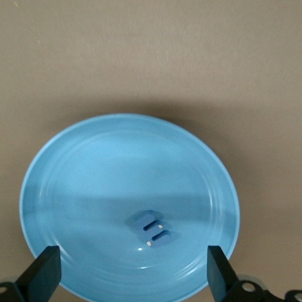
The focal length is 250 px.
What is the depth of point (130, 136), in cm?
21.8
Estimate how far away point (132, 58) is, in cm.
21.0
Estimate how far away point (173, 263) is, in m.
0.255
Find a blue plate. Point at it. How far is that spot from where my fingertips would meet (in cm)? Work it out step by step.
Where the fingertips would meet: at (134, 251), depth ≈ 16.4 cm
Blue plate: at (90, 167), depth ≈ 23.1 cm
Forward = object depth - fingertip depth = 23.1 - 16.4 = 6.7 cm
Right of the fingertips ≈ -4.5 cm
Down from the fingertips ≈ -5.3 cm
Straight-line distance = √(forward² + right² + down²) = √(6.7² + (-4.5)² + (-5.3)²) = 9.7 cm
